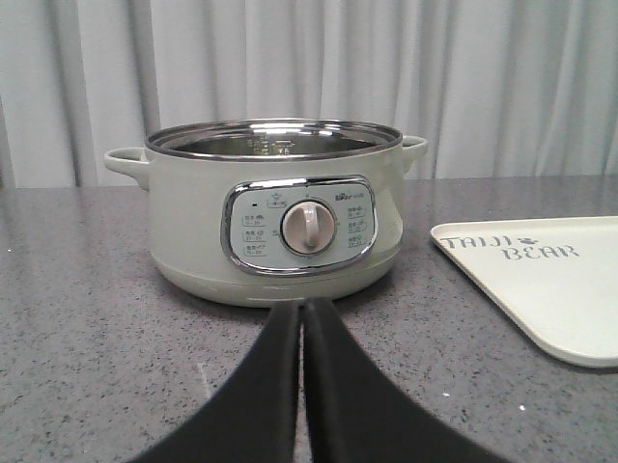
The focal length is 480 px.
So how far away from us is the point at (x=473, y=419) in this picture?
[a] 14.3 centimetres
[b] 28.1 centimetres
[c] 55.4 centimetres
[b] 28.1 centimetres
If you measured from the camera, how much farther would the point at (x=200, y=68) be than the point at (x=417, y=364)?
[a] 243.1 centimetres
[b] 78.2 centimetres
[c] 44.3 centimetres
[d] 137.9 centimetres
[c] 44.3 centimetres
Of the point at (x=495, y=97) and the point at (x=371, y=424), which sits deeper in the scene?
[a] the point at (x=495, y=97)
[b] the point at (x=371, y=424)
[a] the point at (x=495, y=97)
